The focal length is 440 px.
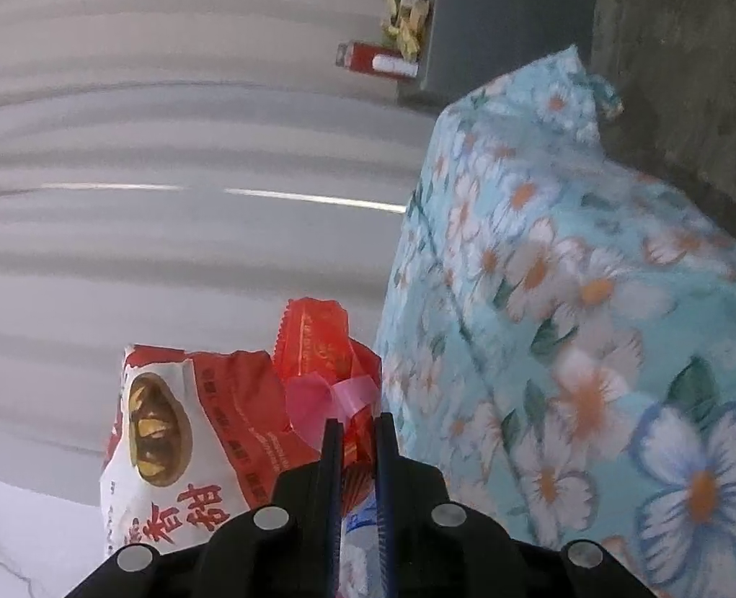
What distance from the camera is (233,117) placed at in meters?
1.093

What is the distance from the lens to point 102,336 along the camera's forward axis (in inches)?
52.87

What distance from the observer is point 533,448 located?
8.44 inches

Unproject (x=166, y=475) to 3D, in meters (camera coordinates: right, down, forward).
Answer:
(-0.080, 0.070, 0.154)

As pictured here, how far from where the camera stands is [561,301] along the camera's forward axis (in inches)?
8.33

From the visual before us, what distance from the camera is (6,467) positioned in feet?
4.149

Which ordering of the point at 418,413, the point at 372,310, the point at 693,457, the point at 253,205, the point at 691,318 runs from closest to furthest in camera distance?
the point at 693,457 < the point at 691,318 < the point at 418,413 < the point at 253,205 < the point at 372,310

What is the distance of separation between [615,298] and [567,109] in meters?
0.373

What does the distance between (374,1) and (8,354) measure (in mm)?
1778

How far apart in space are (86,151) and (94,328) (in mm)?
612

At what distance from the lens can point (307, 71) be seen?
1133 millimetres

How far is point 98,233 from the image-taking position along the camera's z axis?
3.809ft

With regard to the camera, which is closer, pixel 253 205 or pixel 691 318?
pixel 691 318

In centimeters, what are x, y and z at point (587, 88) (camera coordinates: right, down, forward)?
(26.5, -25.7, 45.0)

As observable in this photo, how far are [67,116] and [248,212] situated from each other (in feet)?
2.121

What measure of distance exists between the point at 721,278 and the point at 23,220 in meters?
1.593

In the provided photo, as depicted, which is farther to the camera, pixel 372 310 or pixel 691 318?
pixel 372 310

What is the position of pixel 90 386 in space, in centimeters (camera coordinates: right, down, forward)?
(-103.5, 31.6, 140.9)

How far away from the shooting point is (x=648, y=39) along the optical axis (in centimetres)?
65.8

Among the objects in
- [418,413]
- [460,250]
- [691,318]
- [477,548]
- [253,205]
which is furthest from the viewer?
[253,205]

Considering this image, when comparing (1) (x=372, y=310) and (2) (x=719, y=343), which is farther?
(1) (x=372, y=310)

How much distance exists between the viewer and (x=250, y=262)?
4.309 ft

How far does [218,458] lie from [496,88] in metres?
0.485
